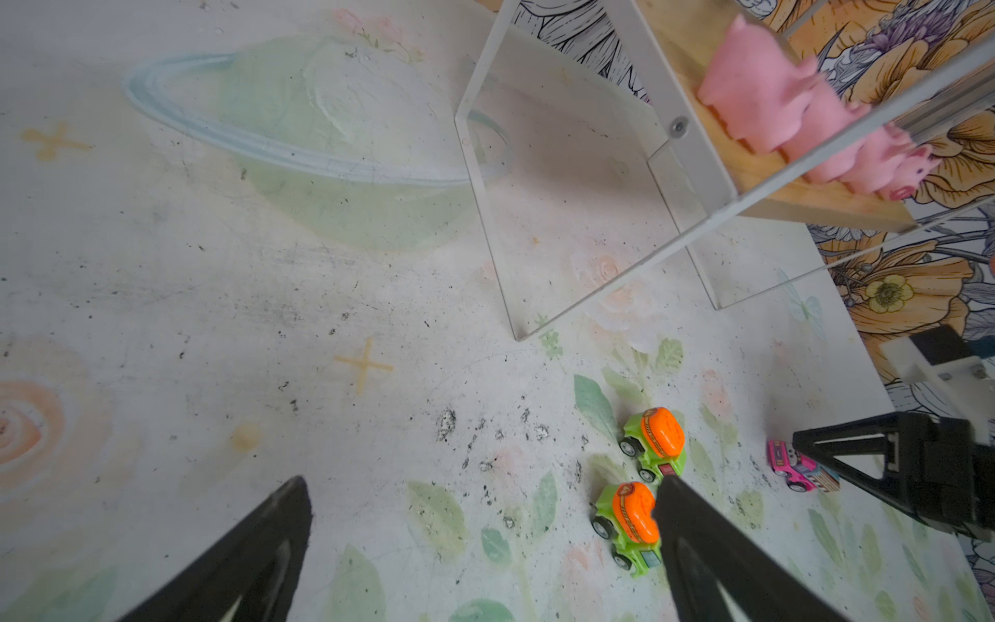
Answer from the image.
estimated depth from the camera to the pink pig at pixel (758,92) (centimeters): 13.5
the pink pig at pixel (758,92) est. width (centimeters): 4.0
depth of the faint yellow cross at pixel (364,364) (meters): 0.205
